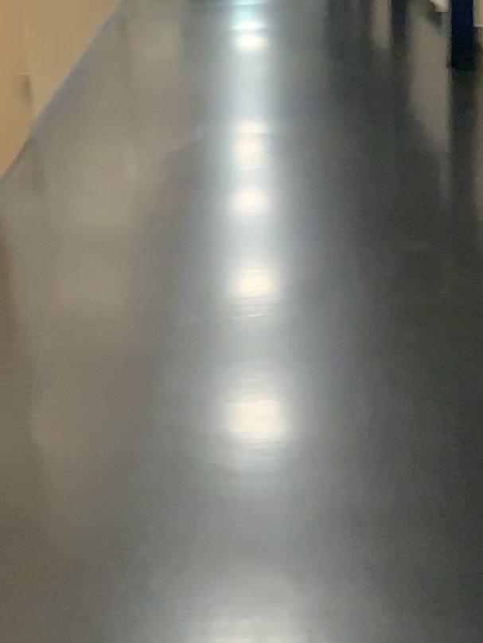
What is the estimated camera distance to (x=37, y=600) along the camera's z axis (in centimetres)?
252

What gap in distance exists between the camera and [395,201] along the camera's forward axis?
490 cm

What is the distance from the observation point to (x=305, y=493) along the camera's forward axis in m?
2.87

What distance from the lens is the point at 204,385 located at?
3.45 meters

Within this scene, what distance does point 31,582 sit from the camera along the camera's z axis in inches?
102

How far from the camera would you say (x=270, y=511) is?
9.20 ft

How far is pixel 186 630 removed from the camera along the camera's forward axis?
2402 millimetres

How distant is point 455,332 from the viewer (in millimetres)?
3671

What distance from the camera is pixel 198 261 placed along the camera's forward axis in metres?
4.45
